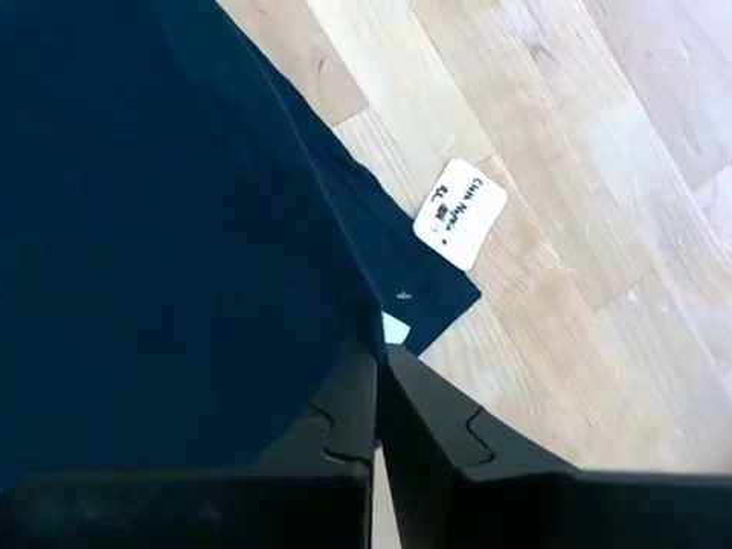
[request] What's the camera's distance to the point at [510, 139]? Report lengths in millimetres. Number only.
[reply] 256
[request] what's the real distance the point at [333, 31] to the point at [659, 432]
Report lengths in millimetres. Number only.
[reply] 263
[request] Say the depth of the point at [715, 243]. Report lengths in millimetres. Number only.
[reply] 286
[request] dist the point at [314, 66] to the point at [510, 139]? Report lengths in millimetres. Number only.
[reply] 104
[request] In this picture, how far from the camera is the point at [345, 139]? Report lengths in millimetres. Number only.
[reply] 232
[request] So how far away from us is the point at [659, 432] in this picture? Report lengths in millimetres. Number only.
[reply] 266
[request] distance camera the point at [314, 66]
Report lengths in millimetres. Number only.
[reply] 231
